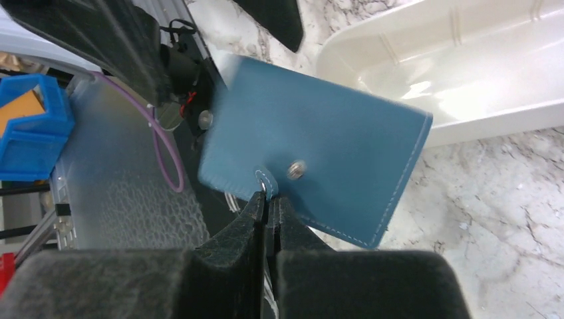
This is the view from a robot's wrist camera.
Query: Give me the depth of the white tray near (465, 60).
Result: 259 mm
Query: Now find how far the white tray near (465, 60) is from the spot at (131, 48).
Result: 276 mm
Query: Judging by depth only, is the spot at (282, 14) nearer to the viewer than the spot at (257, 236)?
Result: no
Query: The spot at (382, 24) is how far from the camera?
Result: 235 mm
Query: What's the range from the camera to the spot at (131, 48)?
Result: 98 mm
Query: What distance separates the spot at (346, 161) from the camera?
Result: 143 mm
